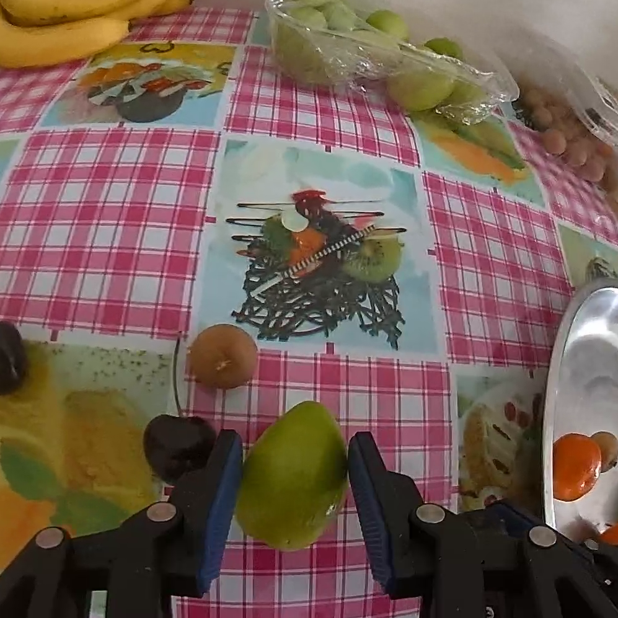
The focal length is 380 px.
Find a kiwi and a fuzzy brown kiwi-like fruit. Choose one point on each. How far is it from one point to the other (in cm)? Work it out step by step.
Kiwi: pixel (376, 258), depth ≈ 19.2 cm
Fuzzy brown kiwi-like fruit: pixel (221, 353), depth ≈ 13.9 cm
Gap in the image plane ≈ 8.4 cm
Depth gap = 19.2 - 13.9 = 5.3 cm
Straight-line distance = √(gap in the image plane² + depth gap²) = √(8.4² + 5.3²) = 9.9 cm
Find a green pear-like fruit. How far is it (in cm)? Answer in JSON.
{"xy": [383, 20], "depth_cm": 22.9}
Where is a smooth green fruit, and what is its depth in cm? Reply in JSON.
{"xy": [293, 482], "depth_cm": 12.0}
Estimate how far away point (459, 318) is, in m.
0.192
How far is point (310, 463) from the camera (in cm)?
12.3
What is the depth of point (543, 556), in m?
0.059
